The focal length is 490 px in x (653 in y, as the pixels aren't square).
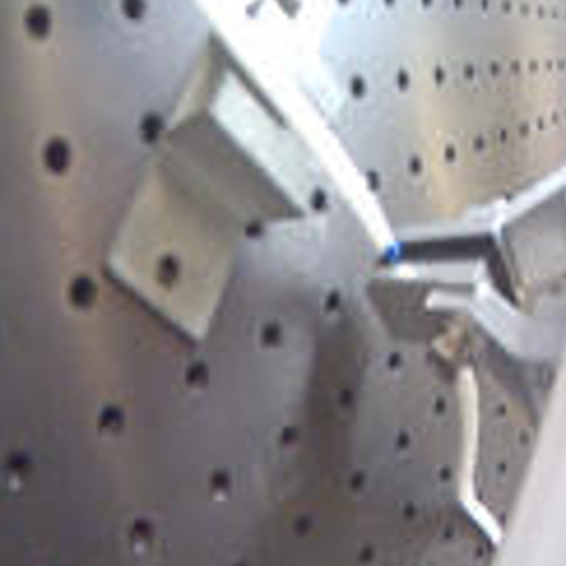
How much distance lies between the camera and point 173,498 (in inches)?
4.82

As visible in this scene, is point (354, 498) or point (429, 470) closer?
point (354, 498)

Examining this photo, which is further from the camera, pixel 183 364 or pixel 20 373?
pixel 183 364

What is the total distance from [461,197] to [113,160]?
0.475 ft

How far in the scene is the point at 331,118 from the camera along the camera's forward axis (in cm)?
11.4

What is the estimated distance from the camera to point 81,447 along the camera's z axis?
108 millimetres

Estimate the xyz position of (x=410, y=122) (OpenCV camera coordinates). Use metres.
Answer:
(0.048, -0.045, 0.176)

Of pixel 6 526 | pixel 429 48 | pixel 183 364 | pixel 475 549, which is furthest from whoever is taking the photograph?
pixel 475 549

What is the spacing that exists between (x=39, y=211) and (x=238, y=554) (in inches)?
3.56

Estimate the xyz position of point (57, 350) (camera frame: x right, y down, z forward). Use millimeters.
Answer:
(-52, 12, 104)

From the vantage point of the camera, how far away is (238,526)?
0.443 feet

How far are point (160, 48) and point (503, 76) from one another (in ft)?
0.590

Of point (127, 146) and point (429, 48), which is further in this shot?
point (429, 48)

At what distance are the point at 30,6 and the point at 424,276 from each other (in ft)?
0.347

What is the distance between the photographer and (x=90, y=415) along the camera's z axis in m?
0.109

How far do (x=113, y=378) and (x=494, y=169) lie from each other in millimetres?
183

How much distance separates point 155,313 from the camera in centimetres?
11.9

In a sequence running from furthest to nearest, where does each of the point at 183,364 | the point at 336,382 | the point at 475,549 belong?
1. the point at 475,549
2. the point at 336,382
3. the point at 183,364

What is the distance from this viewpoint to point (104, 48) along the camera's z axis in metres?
0.108

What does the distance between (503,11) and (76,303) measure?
8.93 inches

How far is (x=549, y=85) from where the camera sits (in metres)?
0.259

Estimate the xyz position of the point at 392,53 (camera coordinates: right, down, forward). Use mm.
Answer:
(40, -63, 168)

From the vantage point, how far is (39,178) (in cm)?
10.0
